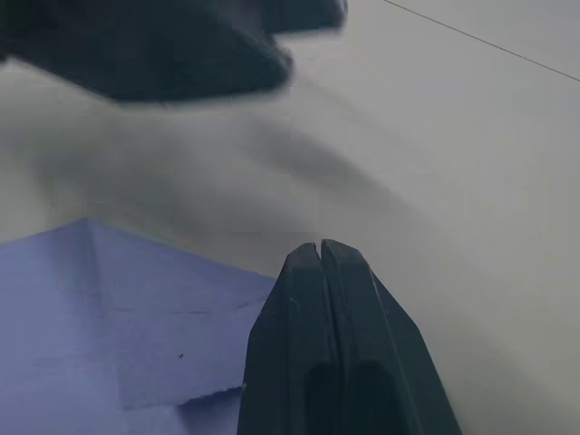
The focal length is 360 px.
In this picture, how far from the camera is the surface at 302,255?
82 millimetres.
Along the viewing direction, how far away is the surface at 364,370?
Looks like 57 millimetres.
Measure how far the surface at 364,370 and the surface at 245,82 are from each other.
Around 61 millimetres, point to point.
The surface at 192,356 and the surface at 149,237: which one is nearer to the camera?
the surface at 192,356
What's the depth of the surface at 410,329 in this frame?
The surface at 410,329 sits about 66 millimetres away.
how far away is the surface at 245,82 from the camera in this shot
It's 76 millimetres away.
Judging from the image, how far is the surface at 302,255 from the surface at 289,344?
25 millimetres
